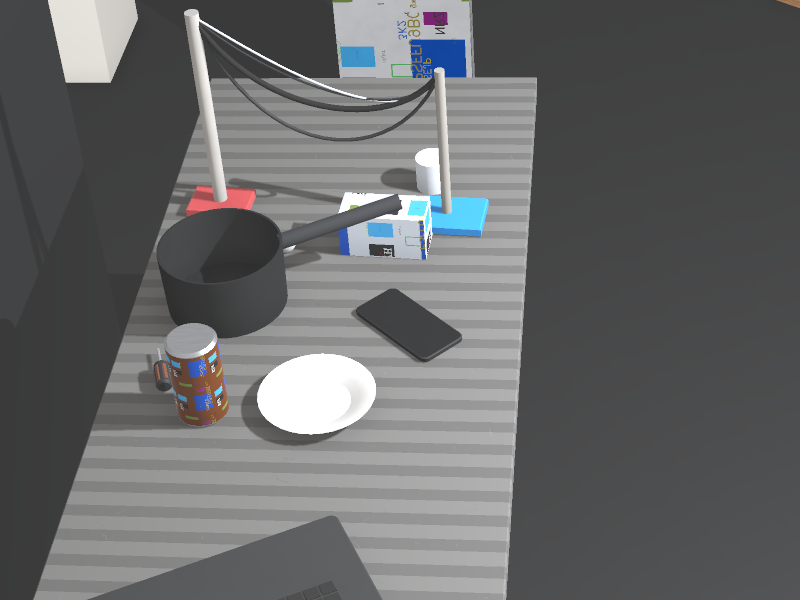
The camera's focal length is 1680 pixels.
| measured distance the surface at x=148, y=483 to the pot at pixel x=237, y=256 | 0.4 m |
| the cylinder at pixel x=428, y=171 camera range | 2.5 m |
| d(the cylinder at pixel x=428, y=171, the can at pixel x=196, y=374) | 0.6 m |
